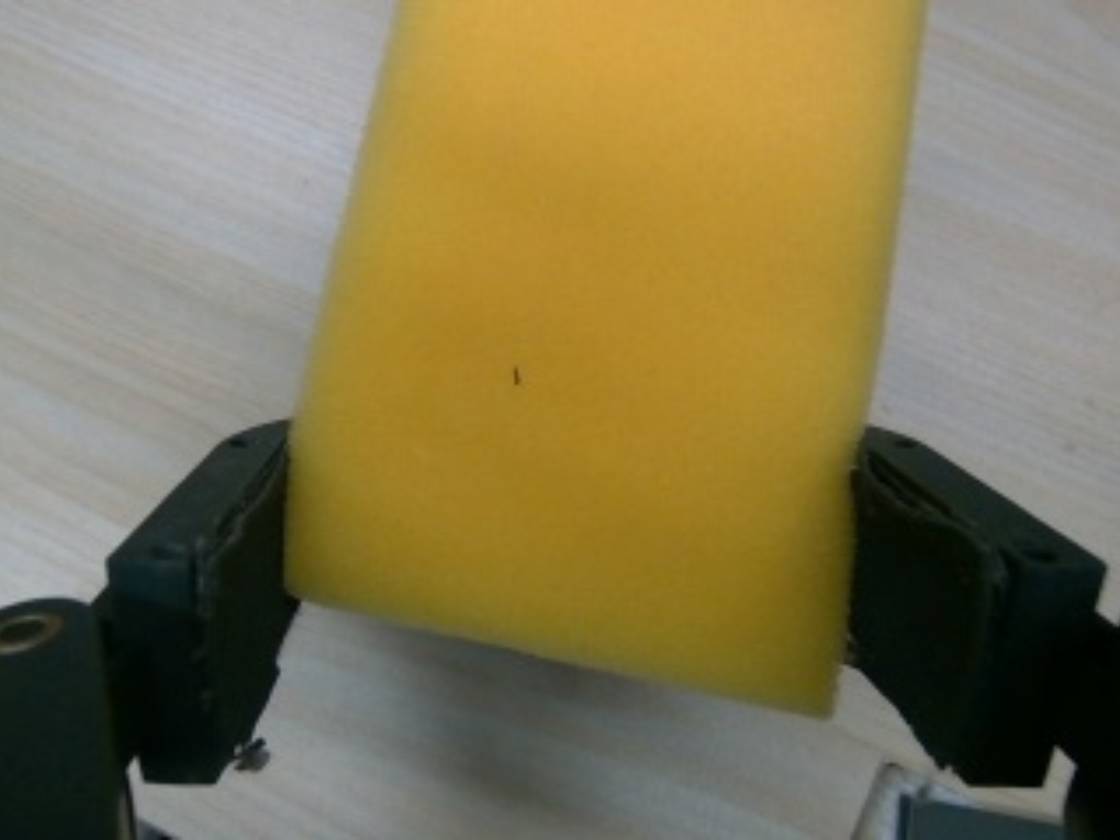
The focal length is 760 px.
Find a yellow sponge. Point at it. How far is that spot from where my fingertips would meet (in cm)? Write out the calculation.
Where the fingertips would meet: pixel (555, 478), depth ≈ 11.2 cm
Yellow sponge: pixel (575, 428), depth ≈ 8.9 cm
Forward = object depth − fingertip depth = 8.9 − 11.2 = -2.3 cm
Right of the fingertips ≈ 0.1 cm
Down from the fingertips ≈ -0.7 cm
Total distance = √(forward² + right² + down²) = √((-2.3)² + 0.1² + (-0.7)²) = 2.4 cm
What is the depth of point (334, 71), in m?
0.179
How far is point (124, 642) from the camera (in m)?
0.068
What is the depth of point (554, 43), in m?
0.094
